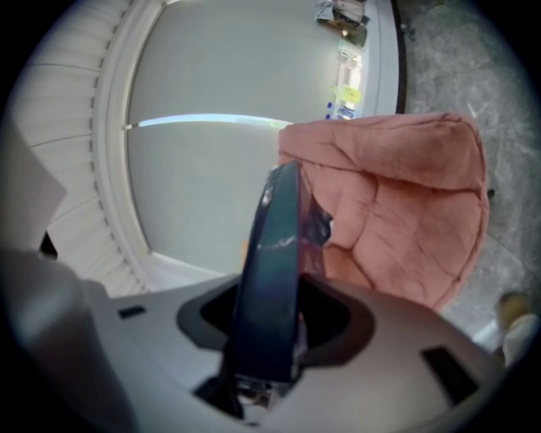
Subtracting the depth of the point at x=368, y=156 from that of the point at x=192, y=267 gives 116.7 centimeters.
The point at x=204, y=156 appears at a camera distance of 90.3 centimeters.
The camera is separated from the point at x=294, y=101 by 72.0 centimeters.
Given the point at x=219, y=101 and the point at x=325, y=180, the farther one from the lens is the point at x=219, y=101.
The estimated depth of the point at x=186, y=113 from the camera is 74.2 centimeters.
